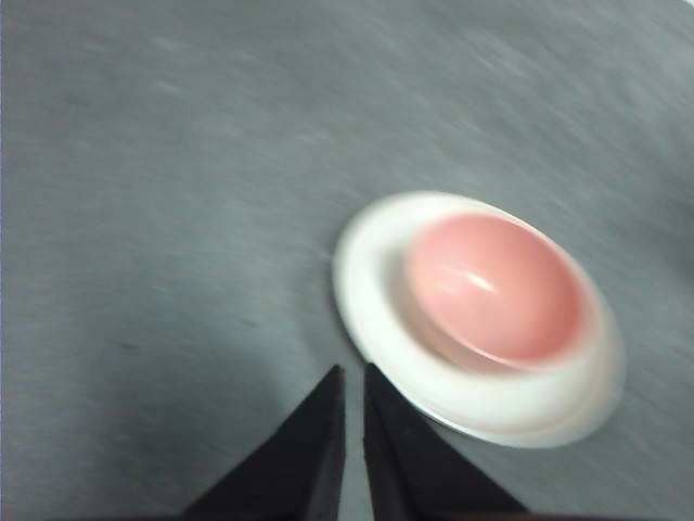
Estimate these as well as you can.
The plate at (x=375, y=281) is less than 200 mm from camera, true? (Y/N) N.
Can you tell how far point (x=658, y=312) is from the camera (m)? The camera is 0.42 m from point (x=658, y=312).
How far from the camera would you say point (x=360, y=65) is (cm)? I'd say 56 cm.
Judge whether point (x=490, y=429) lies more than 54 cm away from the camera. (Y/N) N.
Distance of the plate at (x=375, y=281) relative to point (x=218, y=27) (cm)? approx 37 cm
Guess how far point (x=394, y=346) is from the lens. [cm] Roughly 33 cm from the viewpoint.
